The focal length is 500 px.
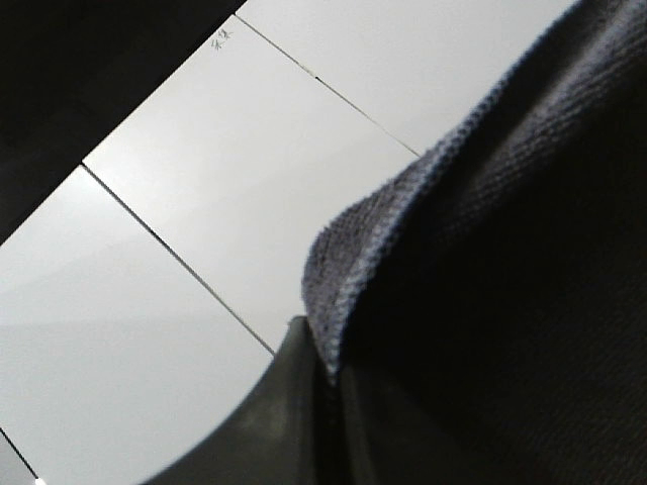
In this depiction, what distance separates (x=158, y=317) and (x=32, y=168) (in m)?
2.244

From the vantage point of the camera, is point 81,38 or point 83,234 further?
point 81,38

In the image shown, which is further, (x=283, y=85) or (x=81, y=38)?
(x=81, y=38)

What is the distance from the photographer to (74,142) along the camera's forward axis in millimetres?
2663

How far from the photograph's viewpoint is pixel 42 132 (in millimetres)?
2645

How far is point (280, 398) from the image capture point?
82 mm

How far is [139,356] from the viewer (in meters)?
0.792

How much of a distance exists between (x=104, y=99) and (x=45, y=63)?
1.129 ft

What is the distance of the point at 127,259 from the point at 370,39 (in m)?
0.580

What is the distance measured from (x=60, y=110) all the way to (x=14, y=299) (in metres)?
2.140

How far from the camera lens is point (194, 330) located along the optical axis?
2.605 ft

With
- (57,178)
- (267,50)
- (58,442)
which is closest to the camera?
(58,442)

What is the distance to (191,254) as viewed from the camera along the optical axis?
2.728 feet

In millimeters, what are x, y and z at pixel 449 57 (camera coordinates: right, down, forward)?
(228, -291, 894)

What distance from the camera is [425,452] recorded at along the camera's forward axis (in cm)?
6.6

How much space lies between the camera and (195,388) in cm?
76.9

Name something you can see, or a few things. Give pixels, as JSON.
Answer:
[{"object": "towel", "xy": [504, 253]}]

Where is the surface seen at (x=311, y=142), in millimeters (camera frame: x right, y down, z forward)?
(-17, -135, 872)
